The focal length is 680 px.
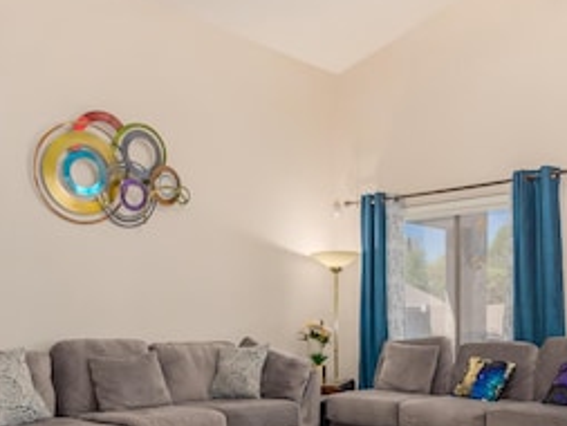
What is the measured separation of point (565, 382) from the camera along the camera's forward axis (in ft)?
13.5

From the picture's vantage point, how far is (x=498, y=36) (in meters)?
5.67

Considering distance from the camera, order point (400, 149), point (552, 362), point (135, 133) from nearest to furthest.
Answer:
1. point (552, 362)
2. point (135, 133)
3. point (400, 149)

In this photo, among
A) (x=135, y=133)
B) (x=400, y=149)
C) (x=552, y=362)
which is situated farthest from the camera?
(x=400, y=149)

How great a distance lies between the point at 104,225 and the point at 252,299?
149 cm

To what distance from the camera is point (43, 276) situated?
4.60 meters

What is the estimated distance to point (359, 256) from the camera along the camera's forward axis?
249 inches

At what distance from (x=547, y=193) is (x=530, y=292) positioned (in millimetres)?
746

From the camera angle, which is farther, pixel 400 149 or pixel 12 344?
pixel 400 149

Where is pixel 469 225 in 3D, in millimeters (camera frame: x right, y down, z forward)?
(1630, 122, 5921)

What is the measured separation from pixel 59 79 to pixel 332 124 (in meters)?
2.83

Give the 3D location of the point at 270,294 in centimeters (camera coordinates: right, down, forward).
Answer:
(-11, 74, 600)

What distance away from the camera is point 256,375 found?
4.87 meters

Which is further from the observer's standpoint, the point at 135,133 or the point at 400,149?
the point at 400,149

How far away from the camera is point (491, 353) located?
4.74m

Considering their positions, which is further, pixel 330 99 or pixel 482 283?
pixel 330 99

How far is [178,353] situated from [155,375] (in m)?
0.38

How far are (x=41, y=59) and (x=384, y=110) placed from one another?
3.04 metres

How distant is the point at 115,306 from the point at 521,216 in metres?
3.09

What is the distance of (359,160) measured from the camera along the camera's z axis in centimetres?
660

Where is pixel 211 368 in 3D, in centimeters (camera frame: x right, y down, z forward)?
(-52, 115, 492)

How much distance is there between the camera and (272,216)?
6138 millimetres

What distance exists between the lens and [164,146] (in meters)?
5.40
